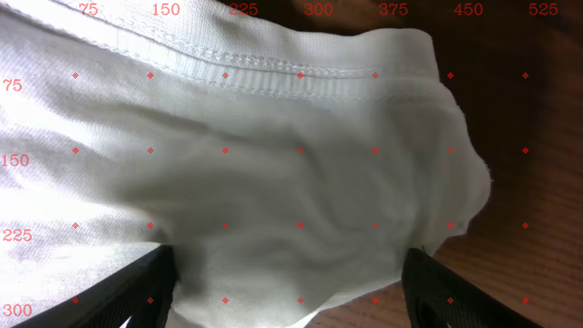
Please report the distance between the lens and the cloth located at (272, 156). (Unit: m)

0.095 m

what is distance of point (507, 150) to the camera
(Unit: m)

0.104 m

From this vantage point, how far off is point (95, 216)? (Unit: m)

0.096 m

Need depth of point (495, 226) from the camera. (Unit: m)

0.108 m

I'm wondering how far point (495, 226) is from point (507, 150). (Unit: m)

0.028 m

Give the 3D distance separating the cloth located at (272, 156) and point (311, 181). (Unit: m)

0.015 m

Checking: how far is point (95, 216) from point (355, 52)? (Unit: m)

0.099 m

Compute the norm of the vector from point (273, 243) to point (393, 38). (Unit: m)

0.075 m

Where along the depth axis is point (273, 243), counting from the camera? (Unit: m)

0.099 m

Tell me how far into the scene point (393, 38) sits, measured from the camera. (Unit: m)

0.089 m

